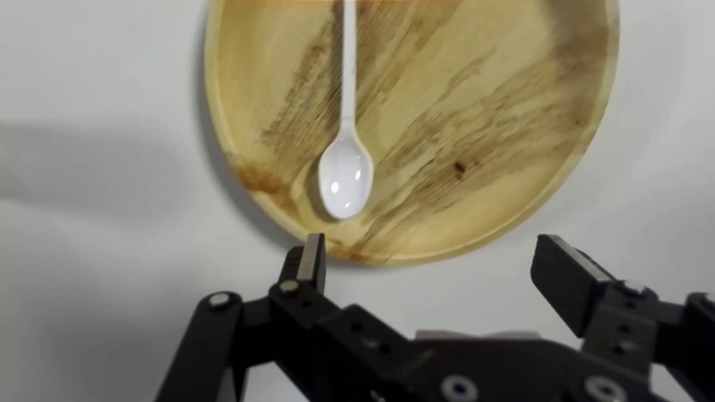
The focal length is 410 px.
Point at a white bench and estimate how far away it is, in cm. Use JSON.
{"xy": [430, 296], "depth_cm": 37.3}
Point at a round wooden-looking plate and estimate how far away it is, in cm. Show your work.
Location: (491, 106)
Edges: (215, 133), (595, 133)
Size in pixels = 595 - 215 = 380 px
True size: about 24.9 cm
Distance = focal length * true size / size in pixels = 410 * 24.9 / 380 = 26.9 cm
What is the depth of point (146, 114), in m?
0.304
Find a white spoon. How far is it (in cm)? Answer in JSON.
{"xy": [346, 173], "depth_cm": 29.1}
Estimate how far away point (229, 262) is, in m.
0.348
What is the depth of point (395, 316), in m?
0.377
